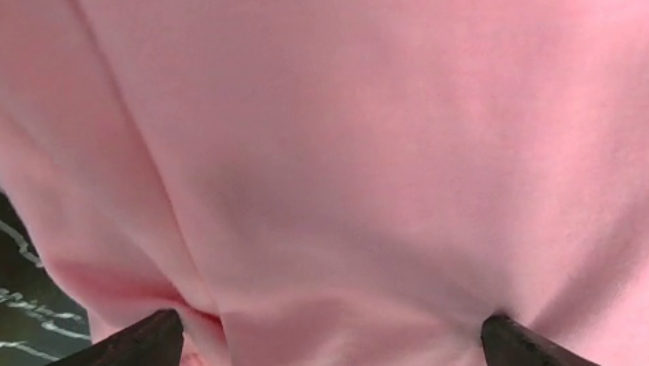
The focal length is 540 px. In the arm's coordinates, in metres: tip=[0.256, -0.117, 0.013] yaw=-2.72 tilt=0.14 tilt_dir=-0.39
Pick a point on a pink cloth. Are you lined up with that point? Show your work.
Pink cloth: pixel (345, 141)
Going straight down, the gripper lands at: (333, 326)
Offset right in the picture: about 0.002 m
Offset up in the picture: about 0.055 m
Picture right, in the arm's axes = (cos(yaw), sin(yaw)) = (cos(-2.72), sin(-2.72)) = (-0.912, -0.409)
Picture up, in the arm's axes = (-sin(yaw), cos(yaw)) = (0.409, -0.912)
Move = offset right * picture right + offset up * picture up = 0.002 * (-0.912, -0.409) + 0.055 * (0.409, -0.912) = (0.021, -0.051) m
Target = tip + move = (0.256, -0.117) + (0.021, -0.051) = (0.277, -0.168) m
Length of the move = sqrt(0.021^2 + (-0.051)^2) = 0.055 m
Lined up (within 0.02 m)? 0.055 >= 0.02, so no
